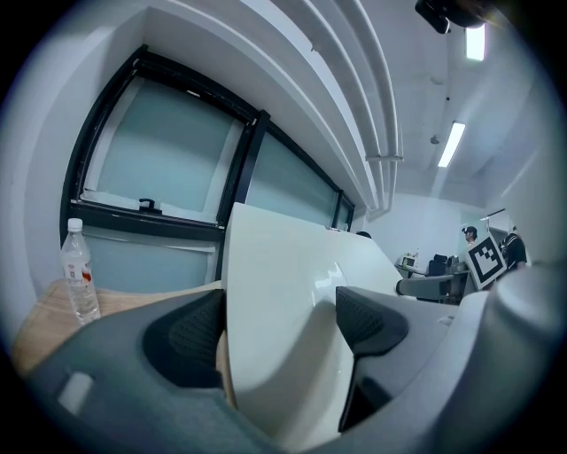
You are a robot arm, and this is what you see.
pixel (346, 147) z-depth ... 128cm.
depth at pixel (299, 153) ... 123cm.
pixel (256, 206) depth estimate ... 103cm.
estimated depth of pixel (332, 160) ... 127cm.
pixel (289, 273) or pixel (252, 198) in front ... Pixel (289, 273).
